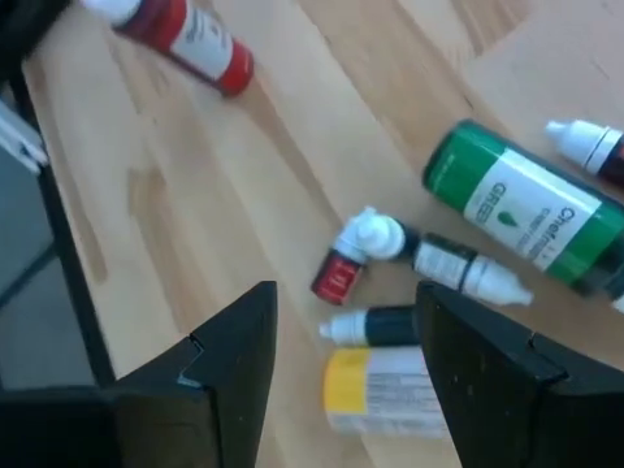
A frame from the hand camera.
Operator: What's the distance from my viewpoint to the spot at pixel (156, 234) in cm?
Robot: about 28.1 centimetres
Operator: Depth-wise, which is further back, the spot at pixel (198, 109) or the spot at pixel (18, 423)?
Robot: the spot at pixel (198, 109)
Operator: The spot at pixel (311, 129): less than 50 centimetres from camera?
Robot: yep
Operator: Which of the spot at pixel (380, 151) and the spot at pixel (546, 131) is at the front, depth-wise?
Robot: the spot at pixel (546, 131)
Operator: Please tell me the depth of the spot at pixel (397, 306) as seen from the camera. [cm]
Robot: about 18.9 centimetres
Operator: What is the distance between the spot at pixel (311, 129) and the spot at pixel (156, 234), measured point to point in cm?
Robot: about 12.6 centimetres
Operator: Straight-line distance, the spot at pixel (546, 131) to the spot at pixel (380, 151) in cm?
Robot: about 7.5 centimetres
